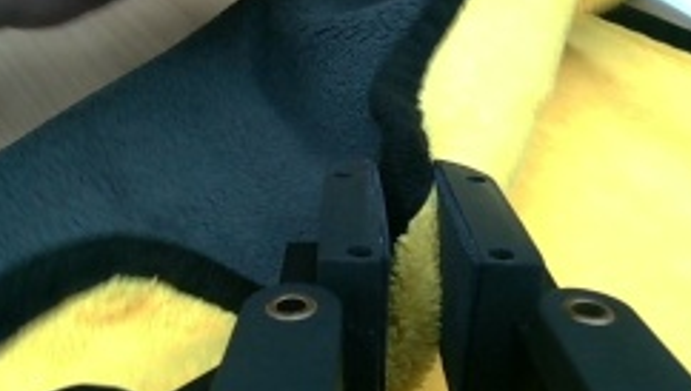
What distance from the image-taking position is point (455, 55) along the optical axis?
151 mm

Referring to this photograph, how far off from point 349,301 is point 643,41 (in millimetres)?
218

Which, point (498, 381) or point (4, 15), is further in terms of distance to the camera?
point (4, 15)

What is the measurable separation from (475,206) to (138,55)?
0.182 meters

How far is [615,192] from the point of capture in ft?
0.647

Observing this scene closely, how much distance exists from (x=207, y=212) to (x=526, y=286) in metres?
0.104

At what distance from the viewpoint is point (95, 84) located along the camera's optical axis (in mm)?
223

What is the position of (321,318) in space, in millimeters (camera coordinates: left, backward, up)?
(3, -69, -14)

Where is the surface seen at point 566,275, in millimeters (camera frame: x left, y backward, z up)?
(-63, -176, -23)

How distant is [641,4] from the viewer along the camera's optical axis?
0.819ft

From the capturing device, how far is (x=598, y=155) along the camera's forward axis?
207 millimetres

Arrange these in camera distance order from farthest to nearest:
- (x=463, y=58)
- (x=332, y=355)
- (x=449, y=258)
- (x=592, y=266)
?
(x=592, y=266), (x=463, y=58), (x=449, y=258), (x=332, y=355)

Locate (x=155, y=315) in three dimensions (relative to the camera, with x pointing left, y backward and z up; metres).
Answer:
(0.042, -0.138, -0.027)

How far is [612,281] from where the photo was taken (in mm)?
176

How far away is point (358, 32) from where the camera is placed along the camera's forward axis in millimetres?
187

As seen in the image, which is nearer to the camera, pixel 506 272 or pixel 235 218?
pixel 506 272

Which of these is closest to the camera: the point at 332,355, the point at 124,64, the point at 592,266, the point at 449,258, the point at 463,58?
the point at 332,355

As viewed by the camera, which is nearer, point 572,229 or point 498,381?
point 498,381

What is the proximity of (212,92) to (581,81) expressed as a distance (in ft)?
0.444

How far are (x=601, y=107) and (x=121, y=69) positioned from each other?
6.89 inches

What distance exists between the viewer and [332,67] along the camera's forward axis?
0.184m

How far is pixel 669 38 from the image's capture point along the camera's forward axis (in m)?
0.240

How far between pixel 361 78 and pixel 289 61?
2.3cm
